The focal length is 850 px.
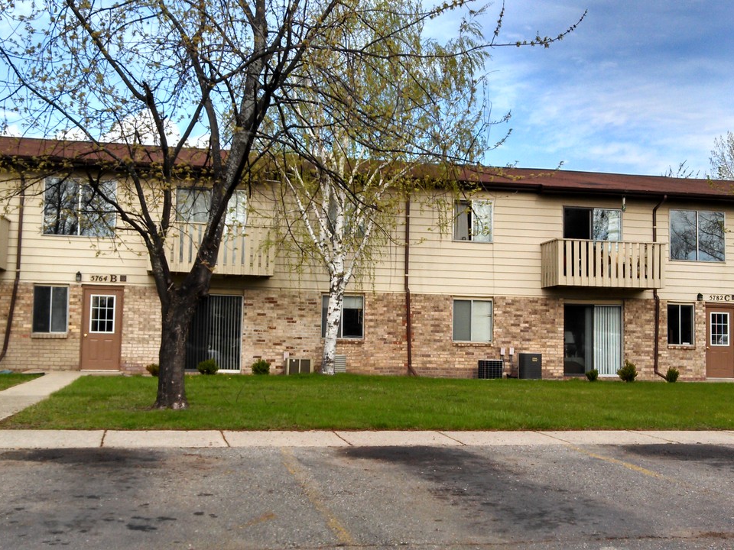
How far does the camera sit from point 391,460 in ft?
29.6

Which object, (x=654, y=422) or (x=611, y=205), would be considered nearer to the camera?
(x=654, y=422)

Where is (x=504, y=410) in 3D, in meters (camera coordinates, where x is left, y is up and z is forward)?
(-2.22, -2.19, 13.70)

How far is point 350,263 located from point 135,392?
9129 millimetres

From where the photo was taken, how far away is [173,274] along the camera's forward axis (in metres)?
22.2

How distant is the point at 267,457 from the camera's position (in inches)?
352

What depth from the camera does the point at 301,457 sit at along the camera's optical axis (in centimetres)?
902

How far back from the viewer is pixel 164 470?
26.2 feet

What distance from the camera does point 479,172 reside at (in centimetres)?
1170

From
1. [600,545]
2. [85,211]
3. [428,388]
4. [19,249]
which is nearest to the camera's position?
[600,545]

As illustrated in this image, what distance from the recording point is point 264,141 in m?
17.2

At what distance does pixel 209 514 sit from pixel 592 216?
20111 millimetres

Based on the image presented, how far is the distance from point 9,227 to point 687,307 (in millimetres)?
19028

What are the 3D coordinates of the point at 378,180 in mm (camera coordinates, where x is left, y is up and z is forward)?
(-277, 2360, 21187)

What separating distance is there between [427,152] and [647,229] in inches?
622

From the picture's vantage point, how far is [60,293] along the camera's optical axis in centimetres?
2189

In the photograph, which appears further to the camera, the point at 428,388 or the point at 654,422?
the point at 428,388

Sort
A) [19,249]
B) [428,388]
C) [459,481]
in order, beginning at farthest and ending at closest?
1. [19,249]
2. [428,388]
3. [459,481]

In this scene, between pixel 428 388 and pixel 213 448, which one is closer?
pixel 213 448

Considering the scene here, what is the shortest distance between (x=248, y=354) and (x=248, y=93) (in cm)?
1143

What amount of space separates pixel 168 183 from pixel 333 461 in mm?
4925

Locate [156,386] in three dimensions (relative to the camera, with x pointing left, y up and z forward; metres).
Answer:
(4.13, -2.18, 16.62)

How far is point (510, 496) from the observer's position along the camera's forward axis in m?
7.37
